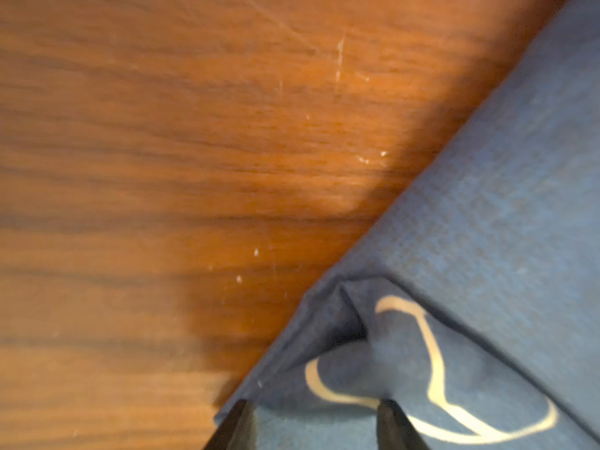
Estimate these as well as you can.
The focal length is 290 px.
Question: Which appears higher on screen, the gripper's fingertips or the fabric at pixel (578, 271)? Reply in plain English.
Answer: The fabric at pixel (578, 271) is higher in the camera image.

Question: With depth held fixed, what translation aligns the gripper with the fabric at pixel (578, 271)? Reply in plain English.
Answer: Adjust 7.8 cm right and 3.9 cm up.

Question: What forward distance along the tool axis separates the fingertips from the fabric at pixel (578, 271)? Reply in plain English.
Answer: Around 0.8 cm to go.

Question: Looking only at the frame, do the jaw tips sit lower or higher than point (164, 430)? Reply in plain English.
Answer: The jaw tips are higher in the frame.

